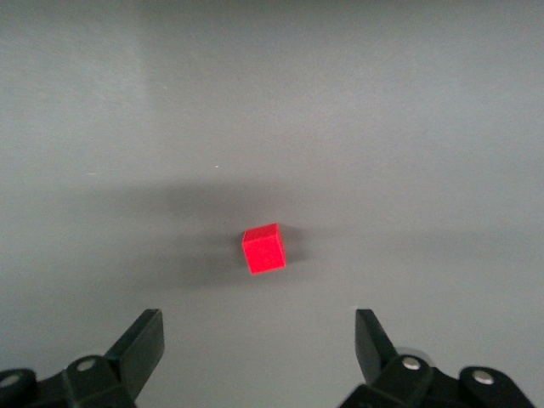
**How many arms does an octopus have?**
Eight arms

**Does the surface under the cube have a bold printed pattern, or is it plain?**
The surface is plain, with only soft shadows and a few tiny specks on it.

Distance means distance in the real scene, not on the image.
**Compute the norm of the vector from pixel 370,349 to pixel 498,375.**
Between pixel 370,349 and pixel 498,375, the distance is 41 mm.

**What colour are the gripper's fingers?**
The gripper's fingers are black.

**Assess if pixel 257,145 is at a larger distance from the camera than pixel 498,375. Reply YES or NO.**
YES

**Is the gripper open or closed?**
The gripper is open, with a wide gap between its two fingers.

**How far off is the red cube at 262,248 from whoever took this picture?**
The distance between the lens and the red cube at 262,248 is 302 mm.

